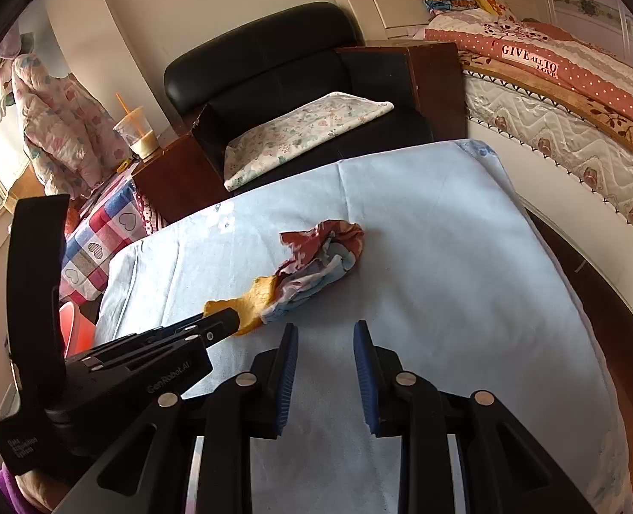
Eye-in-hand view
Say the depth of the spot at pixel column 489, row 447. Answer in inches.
roughly 1.7 in
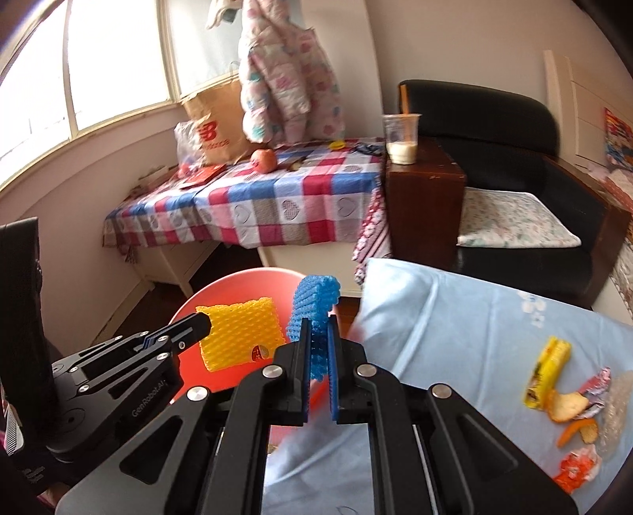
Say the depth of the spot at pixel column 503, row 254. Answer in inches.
roughly 19.4 in
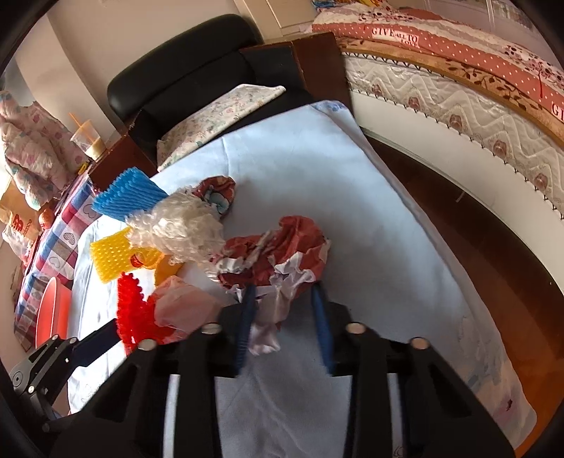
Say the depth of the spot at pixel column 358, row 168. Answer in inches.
roughly 7.1 in
